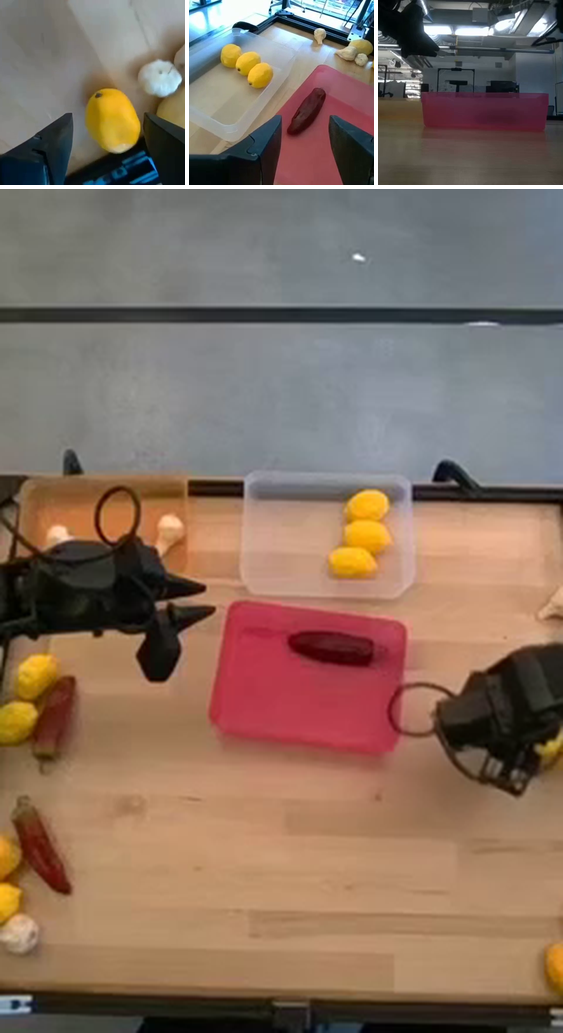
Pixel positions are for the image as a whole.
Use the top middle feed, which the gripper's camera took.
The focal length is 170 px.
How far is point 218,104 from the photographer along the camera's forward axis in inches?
13.59

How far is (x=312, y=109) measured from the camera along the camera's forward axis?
0.326 m

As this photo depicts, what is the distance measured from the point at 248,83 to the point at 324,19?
20.26 inches

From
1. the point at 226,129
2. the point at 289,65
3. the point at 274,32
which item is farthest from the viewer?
the point at 274,32

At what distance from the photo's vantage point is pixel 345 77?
357 mm

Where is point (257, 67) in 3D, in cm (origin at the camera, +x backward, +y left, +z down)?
(-37.0, 5.2, -5.5)

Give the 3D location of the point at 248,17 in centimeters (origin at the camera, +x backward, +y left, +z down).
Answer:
(-258.2, 49.9, -115.5)

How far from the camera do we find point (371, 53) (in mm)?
560

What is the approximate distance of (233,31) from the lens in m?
0.447

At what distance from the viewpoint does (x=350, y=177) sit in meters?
0.073

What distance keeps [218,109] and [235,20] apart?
7.979ft

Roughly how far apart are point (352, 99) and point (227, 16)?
260.2 centimetres

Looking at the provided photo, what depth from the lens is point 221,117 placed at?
324 mm

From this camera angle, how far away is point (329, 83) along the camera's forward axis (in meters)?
0.385

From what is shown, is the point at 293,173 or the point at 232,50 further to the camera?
the point at 232,50

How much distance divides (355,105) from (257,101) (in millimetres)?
227

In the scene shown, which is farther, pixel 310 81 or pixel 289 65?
pixel 289 65

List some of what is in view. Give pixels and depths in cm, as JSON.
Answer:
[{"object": "pink tray", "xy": [370, 110], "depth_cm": 36.5}]
